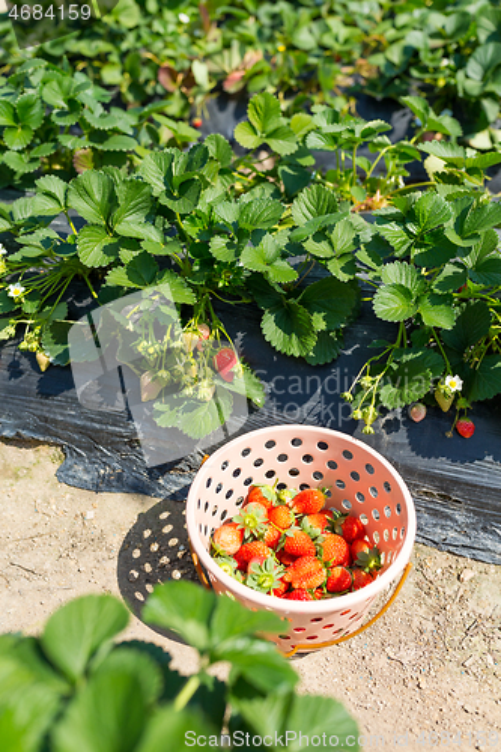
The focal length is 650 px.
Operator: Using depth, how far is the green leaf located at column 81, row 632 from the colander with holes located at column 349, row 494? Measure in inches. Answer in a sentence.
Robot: distance from the green leaf located at column 81, row 632 to the colander with holes located at column 349, row 494 is roughly 20.1 inches
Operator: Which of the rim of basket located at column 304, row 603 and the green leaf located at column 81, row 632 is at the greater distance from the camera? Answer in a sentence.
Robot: In this photo, of the rim of basket located at column 304, row 603 and the green leaf located at column 81, row 632, the more distant one is the rim of basket.
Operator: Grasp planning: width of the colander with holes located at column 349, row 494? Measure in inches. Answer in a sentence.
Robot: The real-world width of the colander with holes located at column 349, row 494 is close to 9.8 inches.
